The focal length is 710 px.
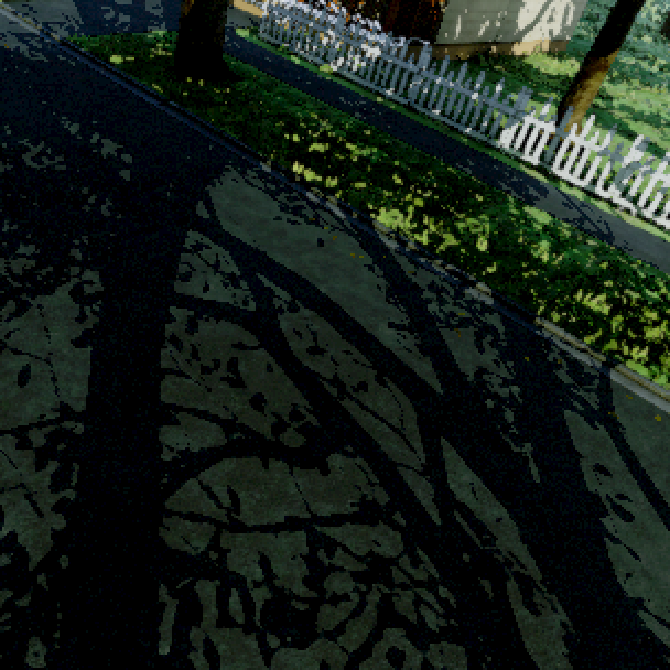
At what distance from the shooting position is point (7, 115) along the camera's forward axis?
29.0 ft

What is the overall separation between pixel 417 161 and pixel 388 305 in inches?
174

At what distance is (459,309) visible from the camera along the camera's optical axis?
793 centimetres

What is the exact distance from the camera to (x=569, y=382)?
732 cm

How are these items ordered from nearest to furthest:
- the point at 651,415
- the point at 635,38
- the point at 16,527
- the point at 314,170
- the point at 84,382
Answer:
the point at 16,527 < the point at 84,382 < the point at 651,415 < the point at 314,170 < the point at 635,38

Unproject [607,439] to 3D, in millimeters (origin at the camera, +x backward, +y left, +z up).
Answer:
(-6681, -2398, -943)

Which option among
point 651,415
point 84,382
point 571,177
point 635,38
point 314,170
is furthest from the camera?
point 635,38

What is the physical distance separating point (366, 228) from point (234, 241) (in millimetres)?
1998

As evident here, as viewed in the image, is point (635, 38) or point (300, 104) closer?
point (300, 104)

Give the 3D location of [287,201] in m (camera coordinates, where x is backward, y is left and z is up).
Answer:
(-9.02, 0.65, 1.71)

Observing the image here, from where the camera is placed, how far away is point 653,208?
452 inches

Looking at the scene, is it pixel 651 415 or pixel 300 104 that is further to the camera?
pixel 300 104

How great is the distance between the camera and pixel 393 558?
15.8 feet

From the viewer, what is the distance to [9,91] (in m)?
9.53

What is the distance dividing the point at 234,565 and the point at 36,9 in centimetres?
1269

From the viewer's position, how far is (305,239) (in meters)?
8.28

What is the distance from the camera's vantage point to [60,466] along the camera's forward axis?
4579mm

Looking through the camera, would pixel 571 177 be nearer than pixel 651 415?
No

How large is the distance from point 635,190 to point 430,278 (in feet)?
16.3

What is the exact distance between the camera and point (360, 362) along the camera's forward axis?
6.56 m

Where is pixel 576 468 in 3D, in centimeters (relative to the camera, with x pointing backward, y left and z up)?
(-621, -198, -112)

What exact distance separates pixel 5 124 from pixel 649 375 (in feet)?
26.8

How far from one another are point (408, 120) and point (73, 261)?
7.99 m
